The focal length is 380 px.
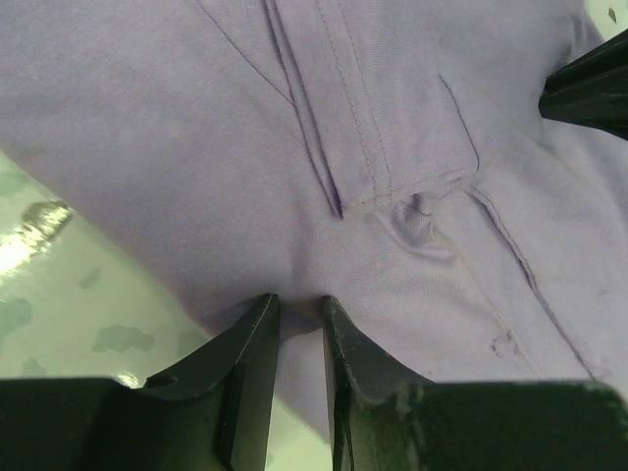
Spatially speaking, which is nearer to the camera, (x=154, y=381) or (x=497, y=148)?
(x=154, y=381)

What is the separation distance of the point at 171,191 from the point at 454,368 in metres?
0.16

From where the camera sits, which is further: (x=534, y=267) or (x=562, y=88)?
(x=534, y=267)

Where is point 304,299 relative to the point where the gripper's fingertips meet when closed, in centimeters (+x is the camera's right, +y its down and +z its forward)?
(0.2, 0.0, 0.5)

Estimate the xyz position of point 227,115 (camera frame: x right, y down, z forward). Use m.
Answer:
(-0.032, -0.042, 0.130)

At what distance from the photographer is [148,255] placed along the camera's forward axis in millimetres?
128

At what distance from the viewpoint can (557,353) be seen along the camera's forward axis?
0.735 feet

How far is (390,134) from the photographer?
146mm

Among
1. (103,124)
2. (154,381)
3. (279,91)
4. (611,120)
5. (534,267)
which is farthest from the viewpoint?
(534,267)

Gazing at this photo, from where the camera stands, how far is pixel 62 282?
0.12 meters

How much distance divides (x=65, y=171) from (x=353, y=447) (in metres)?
0.11

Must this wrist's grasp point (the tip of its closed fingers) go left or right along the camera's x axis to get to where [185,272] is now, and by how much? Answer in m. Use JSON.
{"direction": "left", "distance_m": 0.039}

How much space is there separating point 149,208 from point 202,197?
1.7 centimetres

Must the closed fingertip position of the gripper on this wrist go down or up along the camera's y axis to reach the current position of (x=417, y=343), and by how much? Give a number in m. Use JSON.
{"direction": "down", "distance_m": 0.025}

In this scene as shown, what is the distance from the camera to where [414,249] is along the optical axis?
0.17 metres

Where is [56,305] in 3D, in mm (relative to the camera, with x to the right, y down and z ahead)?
(-85, 22, 122)

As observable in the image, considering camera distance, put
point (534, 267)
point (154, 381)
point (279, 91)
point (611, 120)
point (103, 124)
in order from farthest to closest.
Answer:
1. point (534, 267)
2. point (611, 120)
3. point (279, 91)
4. point (103, 124)
5. point (154, 381)

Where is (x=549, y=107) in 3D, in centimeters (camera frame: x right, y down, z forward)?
(10.9, -6.2, 18.0)

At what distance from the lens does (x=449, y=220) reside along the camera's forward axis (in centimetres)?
17.9

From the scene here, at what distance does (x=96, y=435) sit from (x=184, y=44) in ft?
0.39

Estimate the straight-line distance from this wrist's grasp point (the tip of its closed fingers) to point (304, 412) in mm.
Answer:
56

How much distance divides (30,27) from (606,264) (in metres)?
0.29

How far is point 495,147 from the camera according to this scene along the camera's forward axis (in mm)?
179

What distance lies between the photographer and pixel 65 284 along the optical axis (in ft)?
0.40

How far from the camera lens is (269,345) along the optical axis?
0.13m

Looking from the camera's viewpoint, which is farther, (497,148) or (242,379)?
(497,148)

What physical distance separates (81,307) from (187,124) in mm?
70
